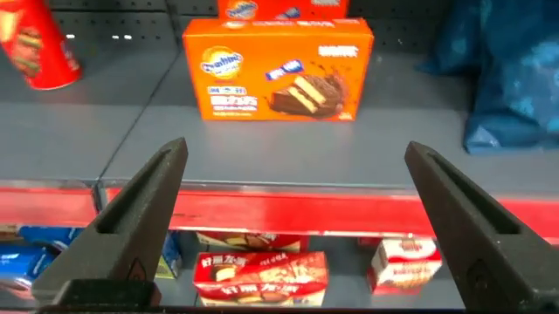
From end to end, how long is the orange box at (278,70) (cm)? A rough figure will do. 18 centimeters
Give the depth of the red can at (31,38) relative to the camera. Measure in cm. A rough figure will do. 36 centimeters
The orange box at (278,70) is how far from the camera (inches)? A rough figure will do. 11 inches
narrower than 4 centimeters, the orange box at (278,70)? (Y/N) N
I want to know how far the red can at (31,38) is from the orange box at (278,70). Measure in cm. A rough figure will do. 33 centimeters
